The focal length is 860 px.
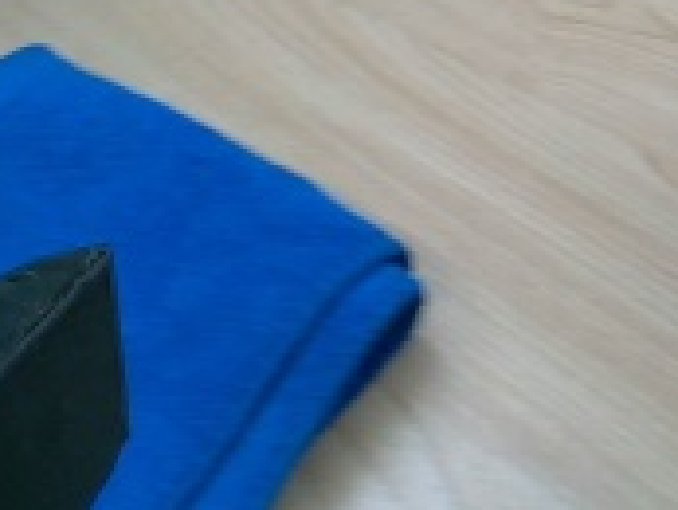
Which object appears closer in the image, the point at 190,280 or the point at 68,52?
the point at 190,280

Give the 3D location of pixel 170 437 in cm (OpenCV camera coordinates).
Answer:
(-3.3, 3.6, 17.5)

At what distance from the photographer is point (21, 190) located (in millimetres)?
214

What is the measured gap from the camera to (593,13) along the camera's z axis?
0.26 metres

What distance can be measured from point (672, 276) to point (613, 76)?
0.239 ft

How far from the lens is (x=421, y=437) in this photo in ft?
0.61

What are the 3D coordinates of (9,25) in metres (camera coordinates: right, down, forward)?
(-0.110, -0.078, 0.293)

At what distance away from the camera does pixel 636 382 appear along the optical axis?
0.19 m

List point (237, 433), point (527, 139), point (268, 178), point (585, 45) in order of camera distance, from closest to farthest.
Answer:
point (237, 433) < point (268, 178) < point (527, 139) < point (585, 45)

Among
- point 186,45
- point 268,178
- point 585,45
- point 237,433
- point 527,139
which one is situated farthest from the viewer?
point 186,45

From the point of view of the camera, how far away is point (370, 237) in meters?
0.19

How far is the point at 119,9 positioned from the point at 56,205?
0.11m

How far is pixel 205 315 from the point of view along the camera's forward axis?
18.3cm

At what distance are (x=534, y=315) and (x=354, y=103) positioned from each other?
89 mm

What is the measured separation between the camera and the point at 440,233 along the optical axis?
0.719 ft

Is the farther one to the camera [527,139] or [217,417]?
[527,139]

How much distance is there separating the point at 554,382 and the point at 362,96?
107mm

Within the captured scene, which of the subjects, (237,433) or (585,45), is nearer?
(237,433)

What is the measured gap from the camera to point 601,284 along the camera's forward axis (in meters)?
0.20

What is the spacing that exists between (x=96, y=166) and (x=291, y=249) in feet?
0.20

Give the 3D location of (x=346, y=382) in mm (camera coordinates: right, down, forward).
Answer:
(2, 26, 177)

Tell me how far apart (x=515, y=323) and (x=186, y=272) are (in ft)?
0.25

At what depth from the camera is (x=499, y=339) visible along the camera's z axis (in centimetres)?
19.8
